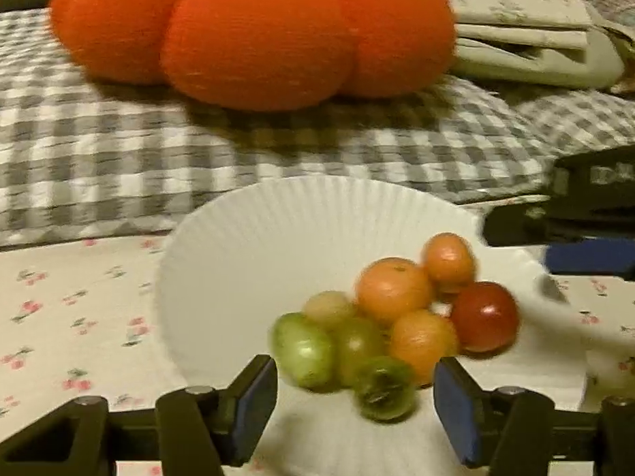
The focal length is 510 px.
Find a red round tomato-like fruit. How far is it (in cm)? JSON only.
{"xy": [484, 316], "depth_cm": 22.9}
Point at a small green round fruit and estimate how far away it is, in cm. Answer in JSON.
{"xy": [385, 388], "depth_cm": 19.4}
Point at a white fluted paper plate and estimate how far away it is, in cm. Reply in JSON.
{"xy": [240, 254], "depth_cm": 25.6}
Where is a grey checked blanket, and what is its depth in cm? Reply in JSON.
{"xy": [22, 145], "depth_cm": 27.4}
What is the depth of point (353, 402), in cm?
21.9
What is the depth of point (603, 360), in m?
0.271
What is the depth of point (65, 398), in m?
0.201
